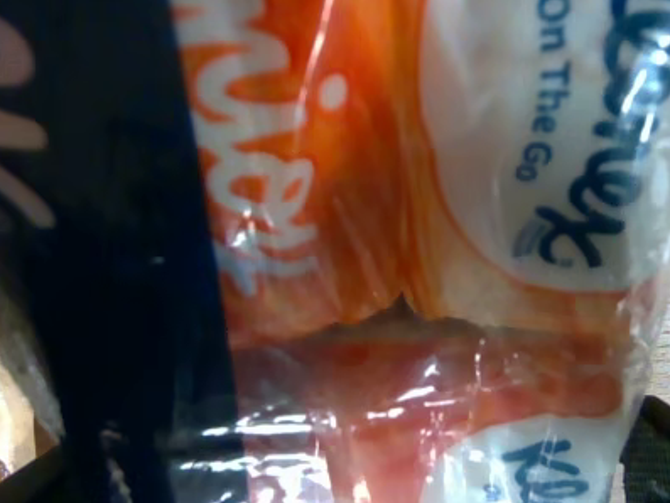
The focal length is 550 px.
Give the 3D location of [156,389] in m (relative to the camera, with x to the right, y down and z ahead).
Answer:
(-0.018, 0.014, 0.060)

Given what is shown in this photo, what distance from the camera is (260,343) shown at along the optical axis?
57 millimetres

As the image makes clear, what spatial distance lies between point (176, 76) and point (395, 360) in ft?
0.11

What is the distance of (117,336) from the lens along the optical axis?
58mm

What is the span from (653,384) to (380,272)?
113 millimetres

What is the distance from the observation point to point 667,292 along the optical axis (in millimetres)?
115

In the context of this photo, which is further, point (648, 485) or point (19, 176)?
point (648, 485)

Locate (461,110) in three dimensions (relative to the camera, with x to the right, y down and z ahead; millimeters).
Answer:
(12, -13, 49)

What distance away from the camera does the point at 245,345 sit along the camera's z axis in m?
0.06

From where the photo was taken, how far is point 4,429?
0.12m

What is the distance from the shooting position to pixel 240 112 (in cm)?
5.0

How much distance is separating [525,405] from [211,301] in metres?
0.03

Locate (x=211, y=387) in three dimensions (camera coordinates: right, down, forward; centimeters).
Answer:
(-1.2, 1.4, 5.9)

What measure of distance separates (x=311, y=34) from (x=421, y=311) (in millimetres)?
28

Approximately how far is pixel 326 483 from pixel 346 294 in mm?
22

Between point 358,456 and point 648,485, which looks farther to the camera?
point 648,485

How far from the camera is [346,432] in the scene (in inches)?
2.28

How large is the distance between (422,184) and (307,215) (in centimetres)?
1.1

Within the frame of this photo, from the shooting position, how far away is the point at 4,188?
54 millimetres

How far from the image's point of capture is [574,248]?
2.00 inches

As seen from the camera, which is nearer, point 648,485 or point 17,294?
point 17,294
